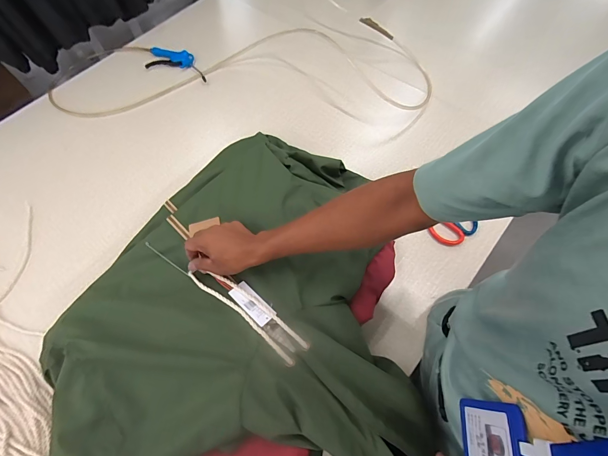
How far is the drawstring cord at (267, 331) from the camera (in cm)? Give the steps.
Endpoints: (188, 270), (294, 363)
Actual span: about 22.6 cm
Apparent span = sqrt((294 - 188)^2 + (363 - 270)^2) = 141 px
Focal length: about 310 px
Distance = focal length * actual span / apparent span = 310 * 22.6 / 141 = 49.7 cm
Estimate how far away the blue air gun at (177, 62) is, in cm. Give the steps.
Endpoints: (144, 65), (206, 80)
Actual span: about 18.6 cm
Apparent span = sqrt((206 - 144)^2 + (80 - 65)^2) = 64 px
Distance = focal length * actual span / apparent span = 310 * 18.6 / 64 = 90.1 cm
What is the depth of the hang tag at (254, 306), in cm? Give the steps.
Endpoints: (233, 288), (268, 322)
Actual span: about 7.8 cm
Apparent span = sqrt((268 - 233)^2 + (322 - 288)^2) = 49 px
Distance = focal length * actual span / apparent span = 310 * 7.8 / 49 = 49.3 cm
